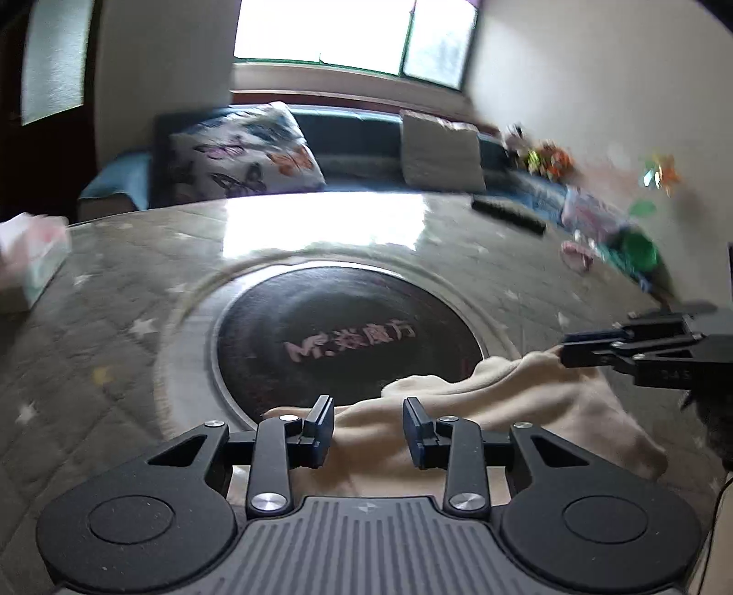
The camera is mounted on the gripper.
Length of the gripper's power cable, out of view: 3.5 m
> How far are the spot at pixel <128, 556> and the spot at pixel <637, 388> from each other, in centimeters?
Roughly 41.4 cm
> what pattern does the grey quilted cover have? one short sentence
It has diamond-shaped quilting with small light stars scattered over it.
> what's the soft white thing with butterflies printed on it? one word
Pillow
> How far does the camera sit from the round black cooktop at pixel <343, 330>, in centimeters?
Roughly 28.8 cm
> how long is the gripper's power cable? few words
3.5 m
> Please tell me the depth of the cream garment at pixel <504, 412> as seen from the camera. [centimeters]
Roughly 20.1 cm
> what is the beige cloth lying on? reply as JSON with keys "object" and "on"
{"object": "beige cloth", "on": "table"}
